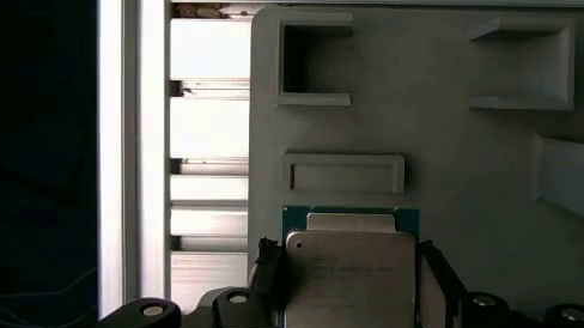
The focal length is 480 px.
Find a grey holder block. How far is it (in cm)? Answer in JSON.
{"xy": [531, 49], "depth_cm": 22.5}
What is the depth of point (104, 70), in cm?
24.0
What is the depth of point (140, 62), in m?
0.241
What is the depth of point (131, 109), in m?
0.242
